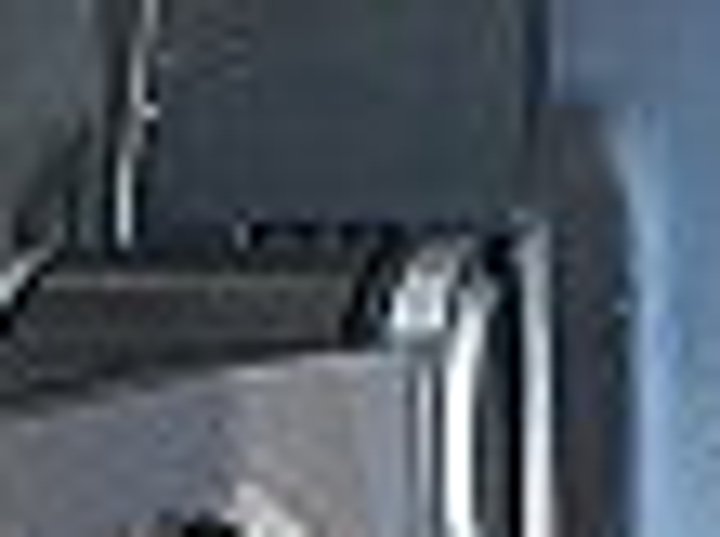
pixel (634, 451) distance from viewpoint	15.1 in
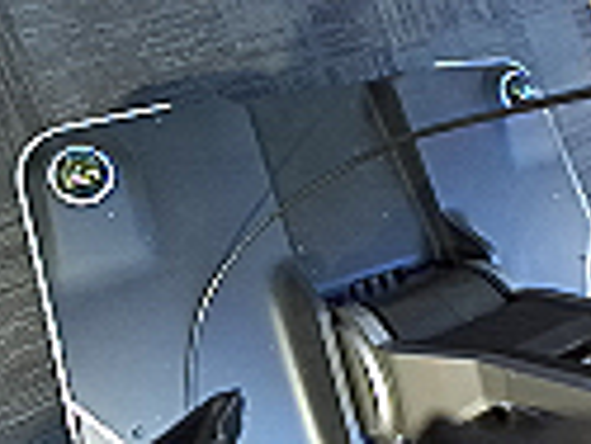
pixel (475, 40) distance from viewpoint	36.6 in
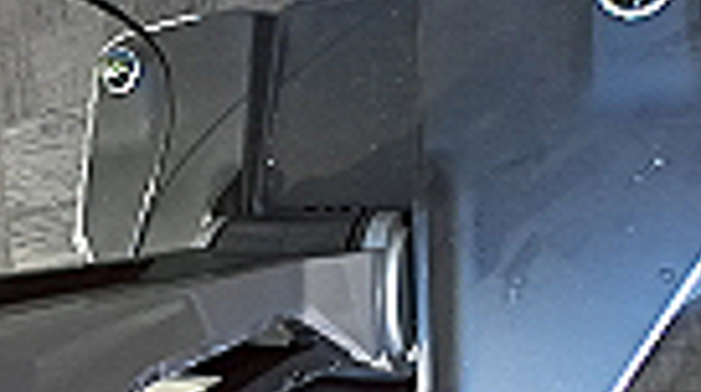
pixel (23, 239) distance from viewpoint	38.6 in
